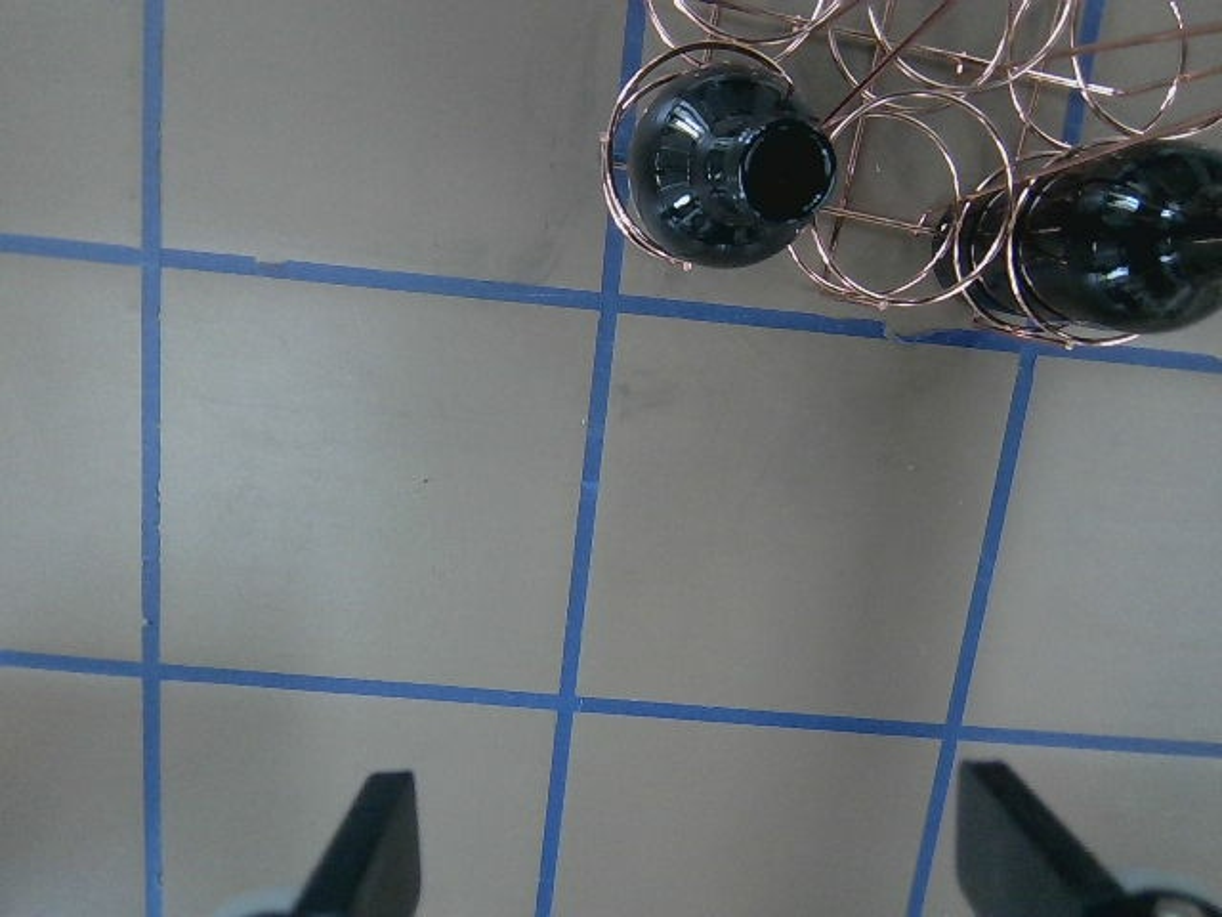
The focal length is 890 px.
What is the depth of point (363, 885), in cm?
11.4
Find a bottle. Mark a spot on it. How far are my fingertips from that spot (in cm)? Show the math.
Where the fingertips would meet: at (679, 778), depth ≈ 16.0 cm
Bottle: at (732, 161), depth ≈ 23.4 cm
Forward = object depth - fingertip depth = 23.4 - 16.0 = 7.4 cm
Right of the fingertips ≈ 1.9 cm
Down from the fingertips ≈ -13.6 cm
Straight-line distance = sqrt(forward^2 + right^2 + down^2) = sqrt(7.4^2 + 1.9^2 + (-13.6)^2) = 15.6 cm
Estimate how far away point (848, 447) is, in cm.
50.6
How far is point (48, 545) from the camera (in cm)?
50.3
